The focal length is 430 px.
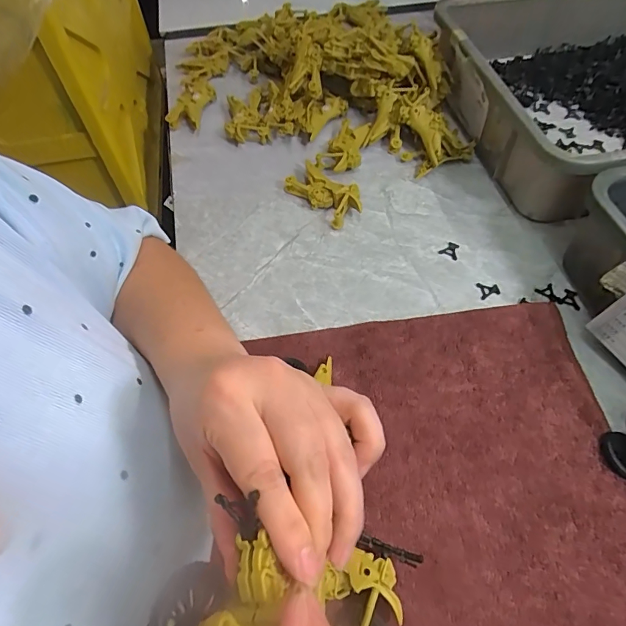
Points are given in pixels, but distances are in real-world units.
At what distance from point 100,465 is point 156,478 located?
37mm

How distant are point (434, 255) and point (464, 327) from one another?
10.0 centimetres

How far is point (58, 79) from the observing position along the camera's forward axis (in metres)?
0.431

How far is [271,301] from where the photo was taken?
0.453 m

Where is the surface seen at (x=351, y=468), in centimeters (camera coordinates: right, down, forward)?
(1.7, 6.8, 18.8)

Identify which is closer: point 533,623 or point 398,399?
point 533,623

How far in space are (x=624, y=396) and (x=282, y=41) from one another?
69.3 centimetres

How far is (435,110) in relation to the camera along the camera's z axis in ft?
1.899

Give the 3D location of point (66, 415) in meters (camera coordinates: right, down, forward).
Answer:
(-0.122, 0.051, 0.215)

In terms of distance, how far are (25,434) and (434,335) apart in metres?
0.333

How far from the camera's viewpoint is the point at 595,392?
15.62 inches

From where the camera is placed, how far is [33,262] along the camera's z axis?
0.241 metres

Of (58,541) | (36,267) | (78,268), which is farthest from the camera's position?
(78,268)

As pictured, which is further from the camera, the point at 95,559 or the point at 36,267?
the point at 36,267

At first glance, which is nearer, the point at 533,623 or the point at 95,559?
the point at 95,559

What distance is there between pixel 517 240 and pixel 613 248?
0.361ft

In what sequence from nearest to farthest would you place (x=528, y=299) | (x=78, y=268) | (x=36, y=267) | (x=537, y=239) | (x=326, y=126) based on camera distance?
1. (x=36, y=267)
2. (x=78, y=268)
3. (x=528, y=299)
4. (x=537, y=239)
5. (x=326, y=126)

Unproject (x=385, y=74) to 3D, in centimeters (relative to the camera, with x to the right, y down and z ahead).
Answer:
(10.2, -33.3, 60.5)

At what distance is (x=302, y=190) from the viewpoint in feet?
1.753

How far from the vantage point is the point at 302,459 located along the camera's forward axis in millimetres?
177

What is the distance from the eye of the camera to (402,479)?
0.346 m

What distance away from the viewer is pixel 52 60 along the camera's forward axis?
0.414 m

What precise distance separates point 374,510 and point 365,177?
395mm
